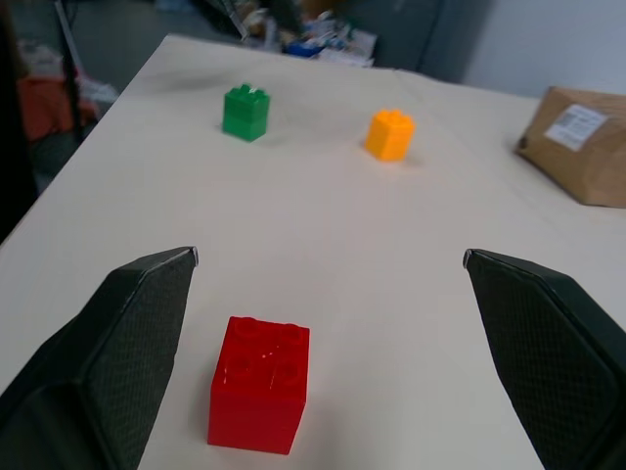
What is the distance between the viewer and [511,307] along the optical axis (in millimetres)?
80

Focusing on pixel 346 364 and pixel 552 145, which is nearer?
pixel 346 364

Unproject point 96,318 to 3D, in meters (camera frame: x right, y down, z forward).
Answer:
(-0.035, 0.014, 0.063)

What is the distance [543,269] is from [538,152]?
1.443 feet

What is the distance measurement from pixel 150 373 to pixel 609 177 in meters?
0.467

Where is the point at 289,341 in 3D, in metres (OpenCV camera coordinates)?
(-0.007, 0.040, 0.142)

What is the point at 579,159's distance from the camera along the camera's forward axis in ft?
1.299

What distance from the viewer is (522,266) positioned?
0.263 ft

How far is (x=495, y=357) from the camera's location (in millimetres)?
87

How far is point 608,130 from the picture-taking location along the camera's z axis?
37.4 centimetres

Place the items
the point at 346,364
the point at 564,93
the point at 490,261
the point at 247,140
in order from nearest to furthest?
1. the point at 490,261
2. the point at 346,364
3. the point at 247,140
4. the point at 564,93

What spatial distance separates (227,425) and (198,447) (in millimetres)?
18

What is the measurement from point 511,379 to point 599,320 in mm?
23

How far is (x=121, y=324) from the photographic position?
0.063 metres

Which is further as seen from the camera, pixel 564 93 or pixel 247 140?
pixel 564 93

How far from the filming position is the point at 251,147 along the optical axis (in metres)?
0.348

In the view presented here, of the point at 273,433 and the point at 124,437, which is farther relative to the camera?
the point at 273,433

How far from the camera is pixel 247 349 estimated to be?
13.7cm

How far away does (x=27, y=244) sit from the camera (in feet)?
0.668

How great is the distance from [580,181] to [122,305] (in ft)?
1.511

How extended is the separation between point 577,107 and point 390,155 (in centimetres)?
21.9

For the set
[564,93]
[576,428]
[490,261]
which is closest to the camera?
[576,428]

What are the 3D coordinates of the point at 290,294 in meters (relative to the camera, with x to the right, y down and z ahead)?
(-0.010, 0.033, 0.210)
